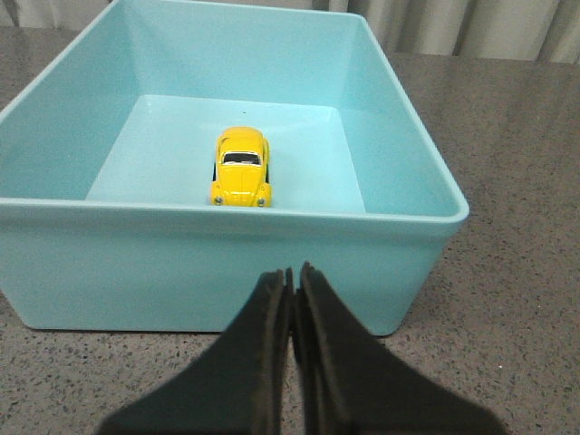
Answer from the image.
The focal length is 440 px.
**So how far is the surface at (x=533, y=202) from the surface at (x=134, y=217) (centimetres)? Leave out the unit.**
34.3

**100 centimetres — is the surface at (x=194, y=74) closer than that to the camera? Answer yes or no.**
Yes.

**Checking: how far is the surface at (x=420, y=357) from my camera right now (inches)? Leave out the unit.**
10.3

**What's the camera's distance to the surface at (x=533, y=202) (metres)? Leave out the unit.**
0.392

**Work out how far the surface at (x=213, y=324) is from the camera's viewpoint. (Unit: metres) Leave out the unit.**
0.251

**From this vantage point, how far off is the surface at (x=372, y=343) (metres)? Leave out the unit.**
0.081

